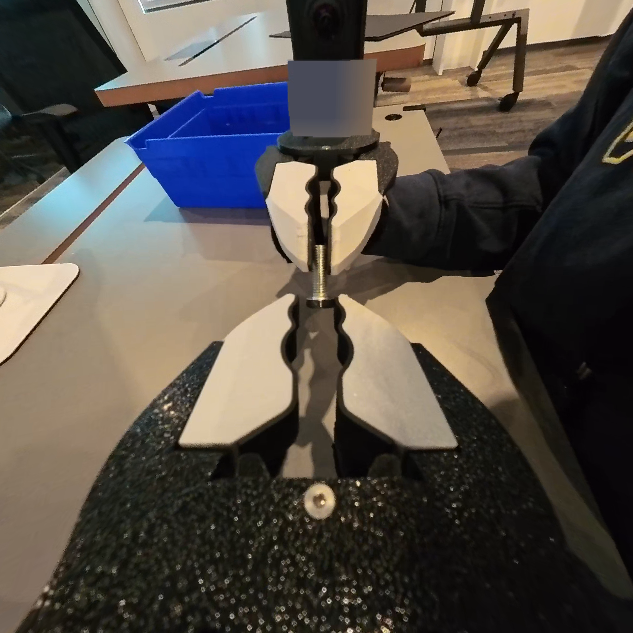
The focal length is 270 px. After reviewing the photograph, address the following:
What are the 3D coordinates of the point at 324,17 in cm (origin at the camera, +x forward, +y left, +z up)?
(15.0, -0.5, 16.9)

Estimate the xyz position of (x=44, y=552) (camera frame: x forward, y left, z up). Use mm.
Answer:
(181, 185, -161)

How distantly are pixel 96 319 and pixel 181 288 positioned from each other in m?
0.100

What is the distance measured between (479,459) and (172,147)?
441mm

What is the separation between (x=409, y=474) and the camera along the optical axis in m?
0.063

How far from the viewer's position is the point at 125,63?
10.196ft

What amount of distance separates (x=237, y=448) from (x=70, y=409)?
0.279 m

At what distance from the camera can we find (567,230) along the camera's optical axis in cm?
18.1

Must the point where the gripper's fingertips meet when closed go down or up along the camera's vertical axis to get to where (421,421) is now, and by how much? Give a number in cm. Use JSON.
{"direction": "down", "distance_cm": 3.6}

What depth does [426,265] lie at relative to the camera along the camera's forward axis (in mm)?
296

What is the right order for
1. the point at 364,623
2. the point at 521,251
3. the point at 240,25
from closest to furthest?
the point at 364,623 < the point at 521,251 < the point at 240,25

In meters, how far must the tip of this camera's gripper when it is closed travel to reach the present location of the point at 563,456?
0.199

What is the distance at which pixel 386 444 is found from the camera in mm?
65

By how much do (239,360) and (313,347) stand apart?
0.168 metres

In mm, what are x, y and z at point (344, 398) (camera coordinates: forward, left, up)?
(75, -8, -23)

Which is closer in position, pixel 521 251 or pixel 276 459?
pixel 276 459

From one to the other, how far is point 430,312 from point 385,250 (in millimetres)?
77

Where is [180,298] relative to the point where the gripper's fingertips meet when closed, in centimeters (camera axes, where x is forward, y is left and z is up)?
(16.9, 16.0, 1.2)

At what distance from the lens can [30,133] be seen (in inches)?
92.93

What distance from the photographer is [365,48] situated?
0.561 meters

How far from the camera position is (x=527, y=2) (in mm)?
2558

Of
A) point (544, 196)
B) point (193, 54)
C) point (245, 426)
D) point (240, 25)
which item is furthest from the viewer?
point (240, 25)

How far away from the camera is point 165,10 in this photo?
9.408 ft

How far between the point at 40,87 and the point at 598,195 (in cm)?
162.4

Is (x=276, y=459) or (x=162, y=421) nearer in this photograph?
(x=162, y=421)

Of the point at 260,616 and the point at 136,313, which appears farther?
the point at 136,313

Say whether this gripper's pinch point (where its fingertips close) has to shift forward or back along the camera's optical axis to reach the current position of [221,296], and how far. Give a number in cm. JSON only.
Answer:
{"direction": "forward", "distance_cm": 16.3}
